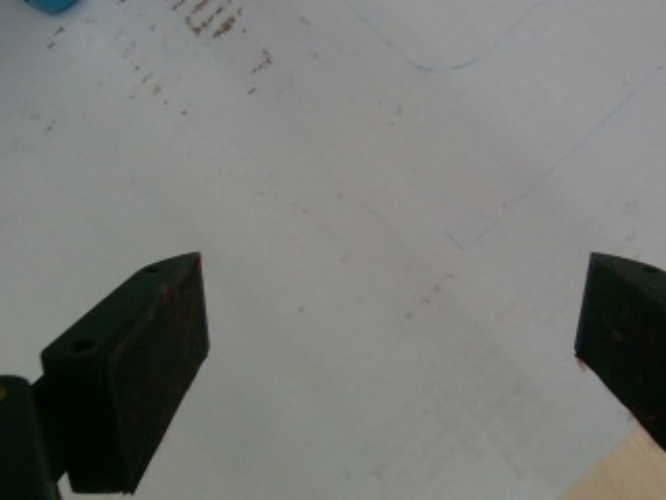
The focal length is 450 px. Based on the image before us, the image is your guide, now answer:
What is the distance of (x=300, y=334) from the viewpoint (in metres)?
0.257

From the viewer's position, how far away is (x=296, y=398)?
0.253m

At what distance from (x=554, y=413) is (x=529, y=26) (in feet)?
0.727

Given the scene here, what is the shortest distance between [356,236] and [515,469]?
151 mm

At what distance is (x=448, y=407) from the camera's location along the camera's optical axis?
0.243 meters

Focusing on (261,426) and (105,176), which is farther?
(105,176)

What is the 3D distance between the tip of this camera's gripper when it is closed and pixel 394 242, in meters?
0.147

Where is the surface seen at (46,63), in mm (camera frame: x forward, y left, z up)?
(297, 185, 121)

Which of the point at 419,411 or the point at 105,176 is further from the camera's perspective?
the point at 105,176

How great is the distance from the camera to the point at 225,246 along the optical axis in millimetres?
269

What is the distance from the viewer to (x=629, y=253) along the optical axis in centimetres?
24.1

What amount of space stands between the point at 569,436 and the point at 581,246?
0.102 m

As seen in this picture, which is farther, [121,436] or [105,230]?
[105,230]

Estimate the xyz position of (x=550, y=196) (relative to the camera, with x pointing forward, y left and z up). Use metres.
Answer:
(0.250, -0.122, 0.030)

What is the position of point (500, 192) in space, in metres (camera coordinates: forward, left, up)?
(0.253, -0.095, 0.032)

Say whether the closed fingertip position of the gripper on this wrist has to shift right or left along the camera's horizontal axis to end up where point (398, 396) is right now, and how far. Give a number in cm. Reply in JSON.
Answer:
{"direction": "right", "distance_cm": 2.3}

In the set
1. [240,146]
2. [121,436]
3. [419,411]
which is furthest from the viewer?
[240,146]

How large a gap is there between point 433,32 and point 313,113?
0.287ft

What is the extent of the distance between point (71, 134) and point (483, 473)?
315 millimetres

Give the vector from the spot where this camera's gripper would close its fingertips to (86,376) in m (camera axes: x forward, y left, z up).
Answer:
(-0.050, 0.046, -0.011)

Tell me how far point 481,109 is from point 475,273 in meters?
0.096

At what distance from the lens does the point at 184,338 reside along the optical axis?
0.086 m

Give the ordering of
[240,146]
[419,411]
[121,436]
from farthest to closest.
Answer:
[240,146] > [419,411] > [121,436]

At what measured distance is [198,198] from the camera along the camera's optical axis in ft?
0.899

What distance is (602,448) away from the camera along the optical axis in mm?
231

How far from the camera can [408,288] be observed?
0.253 metres

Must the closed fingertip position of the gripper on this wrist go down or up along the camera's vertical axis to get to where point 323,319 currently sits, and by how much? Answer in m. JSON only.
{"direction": "down", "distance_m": 0.033}
